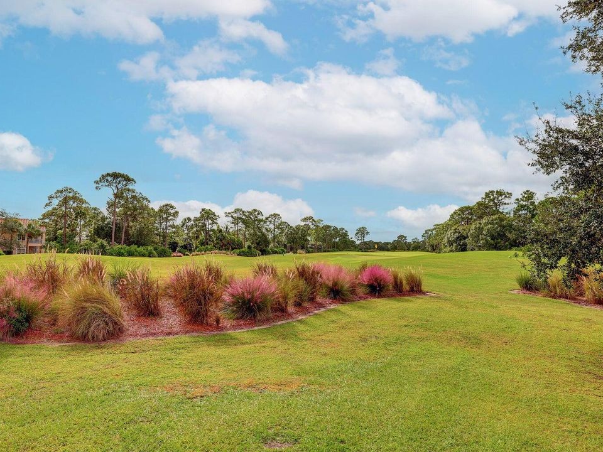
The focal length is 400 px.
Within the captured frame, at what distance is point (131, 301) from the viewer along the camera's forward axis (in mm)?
9331

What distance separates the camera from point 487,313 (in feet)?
35.5

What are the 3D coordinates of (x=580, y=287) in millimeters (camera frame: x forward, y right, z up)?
(16315, 11278, -2501)

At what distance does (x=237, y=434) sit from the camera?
412 cm

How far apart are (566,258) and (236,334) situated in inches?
247

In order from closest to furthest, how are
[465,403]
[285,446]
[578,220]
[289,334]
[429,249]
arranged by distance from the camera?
[285,446]
[465,403]
[578,220]
[289,334]
[429,249]

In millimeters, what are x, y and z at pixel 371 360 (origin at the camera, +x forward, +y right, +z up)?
(6710, 1171, -2258)

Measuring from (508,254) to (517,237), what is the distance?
24311mm

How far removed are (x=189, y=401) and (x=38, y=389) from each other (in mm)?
1997

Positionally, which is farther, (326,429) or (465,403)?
(465,403)

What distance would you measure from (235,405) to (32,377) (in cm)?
301

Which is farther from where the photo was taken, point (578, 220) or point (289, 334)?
point (289, 334)

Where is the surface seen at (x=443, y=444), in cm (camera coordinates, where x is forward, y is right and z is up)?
(421, 149, -229)

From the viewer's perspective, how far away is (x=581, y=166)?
6859 mm

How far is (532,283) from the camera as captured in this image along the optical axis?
17373 millimetres

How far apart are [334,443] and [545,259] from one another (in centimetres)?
553

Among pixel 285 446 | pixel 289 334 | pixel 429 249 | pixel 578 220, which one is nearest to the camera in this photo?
pixel 285 446

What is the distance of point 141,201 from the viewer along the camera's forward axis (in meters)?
53.6

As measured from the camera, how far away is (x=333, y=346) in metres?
7.56

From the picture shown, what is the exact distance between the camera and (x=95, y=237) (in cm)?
5439

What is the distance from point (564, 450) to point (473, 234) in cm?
4756

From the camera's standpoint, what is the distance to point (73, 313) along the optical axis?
771cm

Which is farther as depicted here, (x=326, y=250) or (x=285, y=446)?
(x=326, y=250)
